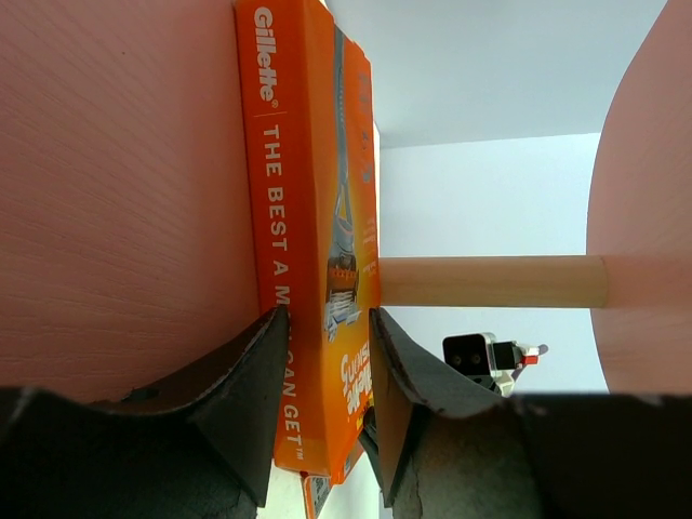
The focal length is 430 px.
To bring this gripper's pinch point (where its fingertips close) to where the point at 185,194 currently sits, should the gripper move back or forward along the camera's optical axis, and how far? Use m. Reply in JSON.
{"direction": "back", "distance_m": 0.036}

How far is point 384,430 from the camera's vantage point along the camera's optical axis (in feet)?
0.315

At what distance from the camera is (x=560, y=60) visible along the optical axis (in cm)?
43.3

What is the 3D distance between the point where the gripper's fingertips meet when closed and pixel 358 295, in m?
0.049

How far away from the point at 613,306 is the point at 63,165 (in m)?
0.238

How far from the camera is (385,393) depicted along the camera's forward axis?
94mm

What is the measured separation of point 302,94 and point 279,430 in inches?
4.61

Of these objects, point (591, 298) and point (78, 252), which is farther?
point (591, 298)

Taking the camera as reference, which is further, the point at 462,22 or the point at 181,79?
the point at 462,22

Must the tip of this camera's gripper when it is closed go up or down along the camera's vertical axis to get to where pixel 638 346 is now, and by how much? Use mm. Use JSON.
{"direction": "down", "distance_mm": 20}

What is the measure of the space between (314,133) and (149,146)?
0.190 ft

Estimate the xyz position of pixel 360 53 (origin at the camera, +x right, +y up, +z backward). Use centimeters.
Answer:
(0.8, 9.9, -19.8)

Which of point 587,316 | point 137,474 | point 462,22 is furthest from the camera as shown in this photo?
point 587,316

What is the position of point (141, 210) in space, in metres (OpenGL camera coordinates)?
(-0.046, 0.012, -0.097)

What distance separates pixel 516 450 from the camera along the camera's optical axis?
0.033m

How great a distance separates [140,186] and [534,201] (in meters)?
0.617

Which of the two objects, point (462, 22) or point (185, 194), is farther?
point (462, 22)

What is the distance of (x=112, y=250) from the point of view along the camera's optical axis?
3.52 inches

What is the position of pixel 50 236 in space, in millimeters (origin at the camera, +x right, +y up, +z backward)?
(-52, 5, -75)

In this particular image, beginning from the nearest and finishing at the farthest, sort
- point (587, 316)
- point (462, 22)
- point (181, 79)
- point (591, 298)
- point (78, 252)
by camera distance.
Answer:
point (78, 252) < point (181, 79) < point (591, 298) < point (462, 22) < point (587, 316)

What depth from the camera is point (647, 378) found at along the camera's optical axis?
0.596ft

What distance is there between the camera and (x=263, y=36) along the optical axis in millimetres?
137

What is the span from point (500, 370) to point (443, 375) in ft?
0.955

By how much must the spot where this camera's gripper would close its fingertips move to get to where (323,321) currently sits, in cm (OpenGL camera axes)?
(-0.2, -0.4, -0.4)

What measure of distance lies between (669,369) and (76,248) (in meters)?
0.203

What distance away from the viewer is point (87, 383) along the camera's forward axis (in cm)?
8.3

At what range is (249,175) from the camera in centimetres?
14.7
